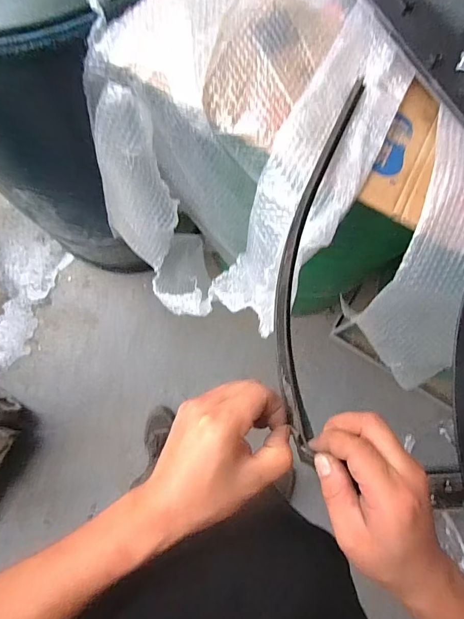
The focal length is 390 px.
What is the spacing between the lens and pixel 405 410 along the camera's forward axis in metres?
1.28

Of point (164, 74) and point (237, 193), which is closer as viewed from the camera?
point (164, 74)

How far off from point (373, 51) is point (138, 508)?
0.61 m

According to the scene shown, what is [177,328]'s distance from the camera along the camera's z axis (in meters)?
1.32

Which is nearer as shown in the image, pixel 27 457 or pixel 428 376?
pixel 428 376

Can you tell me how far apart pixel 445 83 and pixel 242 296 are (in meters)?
0.40

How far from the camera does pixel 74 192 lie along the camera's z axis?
90.9 centimetres

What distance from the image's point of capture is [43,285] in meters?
1.37

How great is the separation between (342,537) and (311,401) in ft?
3.77

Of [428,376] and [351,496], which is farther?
[428,376]

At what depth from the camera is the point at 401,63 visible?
53.1 centimetres

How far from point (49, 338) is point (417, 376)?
116.1cm

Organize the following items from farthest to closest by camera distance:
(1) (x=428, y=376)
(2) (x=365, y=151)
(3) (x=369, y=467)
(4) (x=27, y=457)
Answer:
(4) (x=27, y=457)
(1) (x=428, y=376)
(2) (x=365, y=151)
(3) (x=369, y=467)

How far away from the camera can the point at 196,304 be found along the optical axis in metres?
0.72

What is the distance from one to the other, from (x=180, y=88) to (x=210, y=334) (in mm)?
911

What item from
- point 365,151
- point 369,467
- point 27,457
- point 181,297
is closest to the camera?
point 369,467

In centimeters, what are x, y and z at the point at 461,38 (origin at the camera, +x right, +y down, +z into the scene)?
(30.3, -35.4, 50.9)

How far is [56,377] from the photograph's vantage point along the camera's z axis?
1.32 m

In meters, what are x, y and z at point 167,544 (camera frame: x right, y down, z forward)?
(-0.042, 0.155, 0.248)

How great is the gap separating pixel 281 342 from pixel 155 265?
540 millimetres

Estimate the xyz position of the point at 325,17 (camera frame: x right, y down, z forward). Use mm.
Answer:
(133, -402, 560)

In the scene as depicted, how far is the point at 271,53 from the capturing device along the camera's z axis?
1.698 feet

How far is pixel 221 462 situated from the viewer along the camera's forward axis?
24.1 cm
